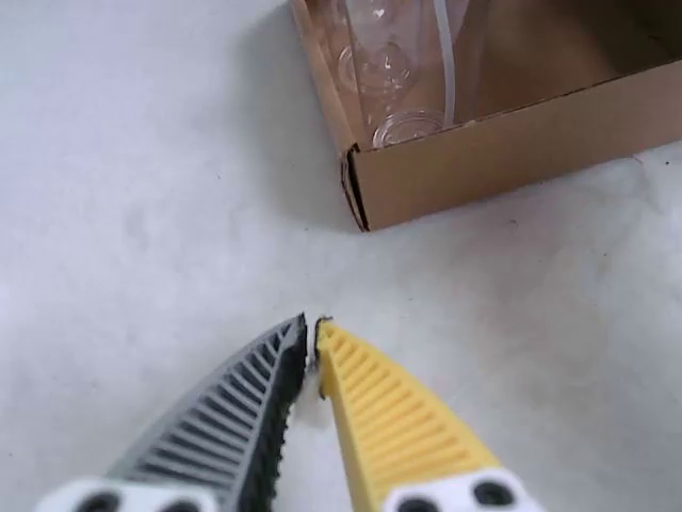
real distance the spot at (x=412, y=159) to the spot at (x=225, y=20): 0.175 m.
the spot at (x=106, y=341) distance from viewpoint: 0.187 m.
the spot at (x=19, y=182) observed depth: 0.235 m.
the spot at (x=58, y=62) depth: 0.276 m.
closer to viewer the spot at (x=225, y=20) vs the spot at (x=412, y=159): The spot at (x=412, y=159).
